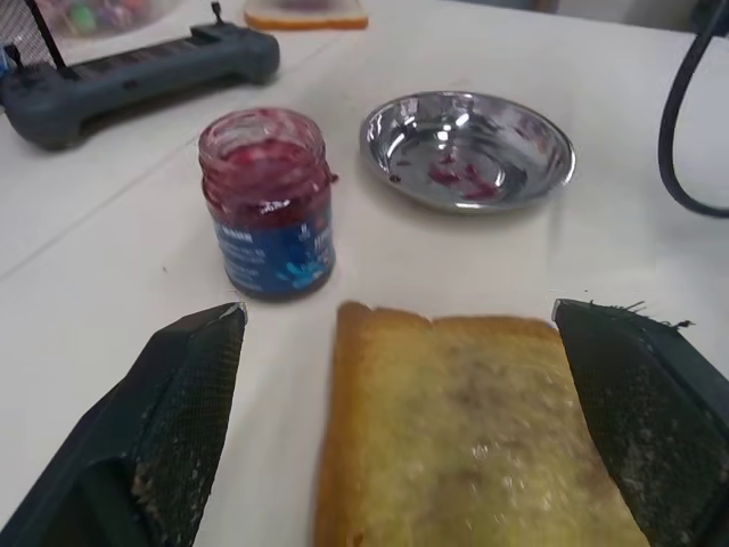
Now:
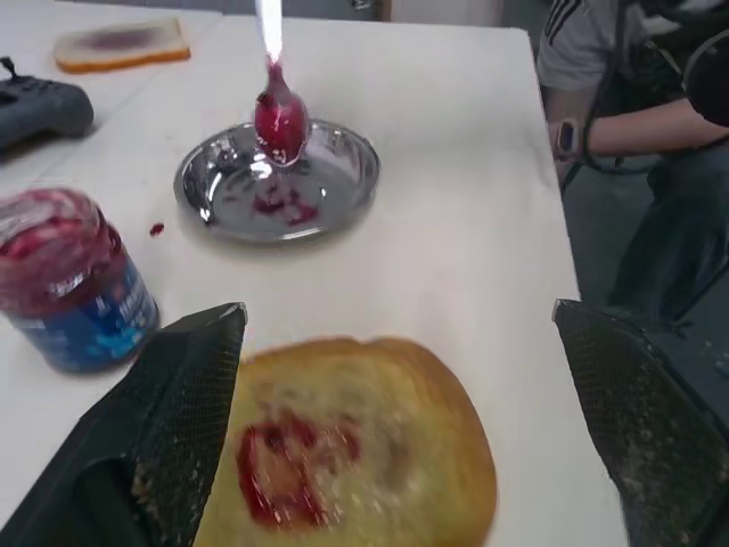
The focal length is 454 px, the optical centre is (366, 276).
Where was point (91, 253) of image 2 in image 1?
[308, 178]
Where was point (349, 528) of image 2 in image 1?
[542, 520]
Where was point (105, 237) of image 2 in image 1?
[321, 166]
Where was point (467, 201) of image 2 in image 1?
[662, 210]
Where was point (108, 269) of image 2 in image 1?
[316, 198]
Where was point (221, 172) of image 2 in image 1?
[404, 133]
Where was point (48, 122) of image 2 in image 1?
[241, 65]
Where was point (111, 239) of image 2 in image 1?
[322, 170]
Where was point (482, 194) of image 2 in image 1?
[680, 206]
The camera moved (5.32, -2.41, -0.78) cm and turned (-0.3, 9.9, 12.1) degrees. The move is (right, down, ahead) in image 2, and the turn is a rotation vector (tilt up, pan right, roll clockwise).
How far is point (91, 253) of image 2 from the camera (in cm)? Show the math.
Same point in image 1: (308, 178)
Lens distortion: small
Corrected for the turn = (308, 178) rotated by (0.3, -9.9, -12.1) degrees = (205, 195)
Disparity in x = 205 - 91 = 114 px
Pixels from centre = 205 - 366 = -161 px
Depth = (focal length * move right - pixels from centre * move ahead) / disparity = (454 * 5.32 - (-161) * (-0.78)) / 114 = (2415.28 - 125.58) / 114 = 2289.7 / 114 = 20.1 cm
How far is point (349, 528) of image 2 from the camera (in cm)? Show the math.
Same point in image 1: (542, 520)
Lens distortion: small
Corrected for the turn = (542, 520) rotated by (0.3, -9.9, -12.1) degrees = (500, 471)
Disparity in x = 500 - 349 = 151 px
Pixels from centre = 500 - 366 = 134 px
Depth = (focal length * move right - pixels from centre * move ahead) / disparity = (454 * 5.32 - 134 * (-0.78)) / 151 = (2415.28 - (-104.52)) / 151 = 2519.8 / 151 = 16.7 cm
